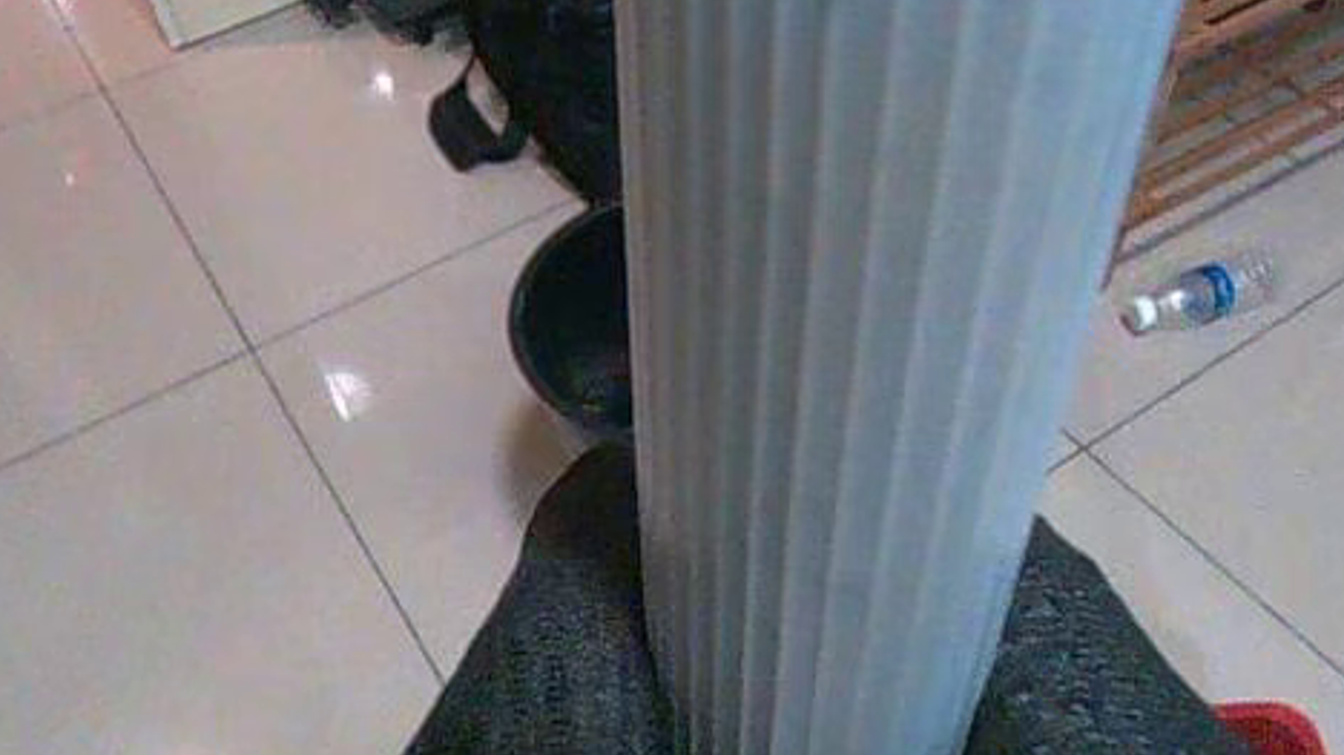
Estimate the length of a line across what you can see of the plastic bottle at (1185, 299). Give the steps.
Physical span ≈ 14.9 cm
Endpoints: (1124, 320), (1274, 270)
Apparent span = √((1274 - 1124)² + (320 - 270)²) = 158 px
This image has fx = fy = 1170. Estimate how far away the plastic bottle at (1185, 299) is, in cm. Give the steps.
Depth = focal length · physical span / apparent span = 1170 · 14.9 / 158 = 110.3 cm
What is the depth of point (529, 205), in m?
1.187
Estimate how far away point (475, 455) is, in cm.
99.7
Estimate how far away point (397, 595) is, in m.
0.922
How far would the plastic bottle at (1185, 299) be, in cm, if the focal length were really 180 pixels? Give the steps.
Depth = focal length · physical span / apparent span = 180 · 14.9 / 158 = 17.0 cm
